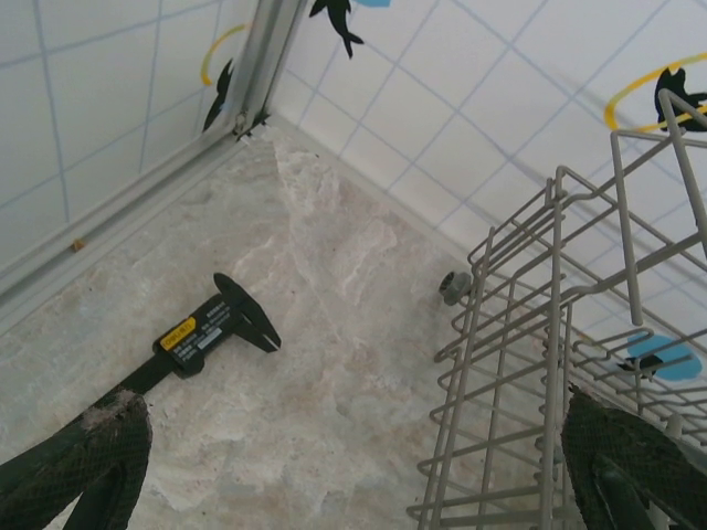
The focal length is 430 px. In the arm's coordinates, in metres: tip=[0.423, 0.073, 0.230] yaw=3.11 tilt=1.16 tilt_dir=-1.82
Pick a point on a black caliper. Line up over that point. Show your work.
Black caliper: at (211, 332)
Where the gripper would land: (197, 520)
Gap right in the picture ≈ -0.016 m, ignoring height (the point only appears right of the landing spot because of the viewpoint)
Gap up in the picture ≈ 0.113 m
Picture right, in the arm's axes = (cos(yaw), sin(yaw)) = (cos(3.11), sin(3.11)) = (-1.000, 0.032)
Picture up, in the arm's axes = (-sin(yaw), cos(yaw)) = (-0.032, -1.000)
Move = gap right × picture right + gap up × picture up = -0.016 × (-1.000, 0.032) + 0.113 × (-0.032, -1.000) = (0.012, -0.114) m
Target = tip + move = (0.423, 0.073) + (0.012, -0.114) = (0.435, -0.041) m
Length of the move = √(0.012² + (-0.114)²) = 0.115 m
Lined up before the move (within 0.02 m)? 0.115 ≥ 0.02, so no
